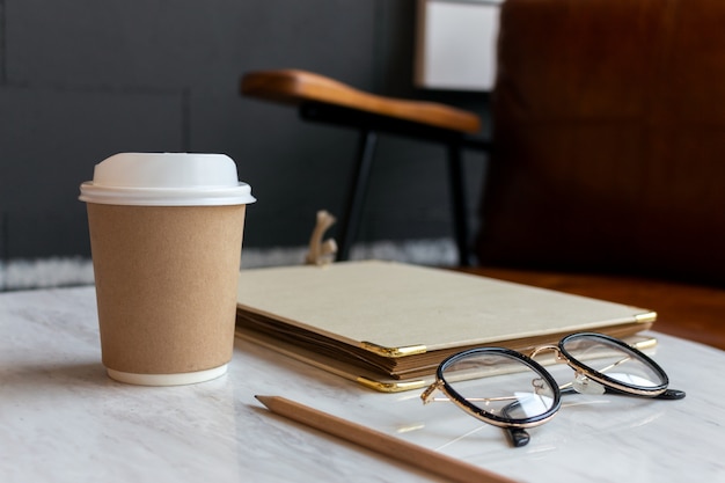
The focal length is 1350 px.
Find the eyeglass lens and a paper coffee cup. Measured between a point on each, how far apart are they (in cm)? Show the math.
Eyeglass lens: at (500, 386), depth ≈ 66.6 cm
Paper coffee cup: at (166, 264), depth ≈ 64.7 cm
Difference across the image ≈ 17.3 cm
Depth difference = 66.6 - 64.7 = 1.9 cm
Straight-line distance = √(difference across the image² + depth difference²) = √(17.3² + 1.9²) = 17.4 cm
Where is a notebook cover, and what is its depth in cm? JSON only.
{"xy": [418, 306], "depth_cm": 78.6}
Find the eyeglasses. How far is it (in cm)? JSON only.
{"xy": [536, 388], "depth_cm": 64.0}
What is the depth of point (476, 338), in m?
0.70
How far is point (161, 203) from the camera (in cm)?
63.4
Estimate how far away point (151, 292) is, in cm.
64.8
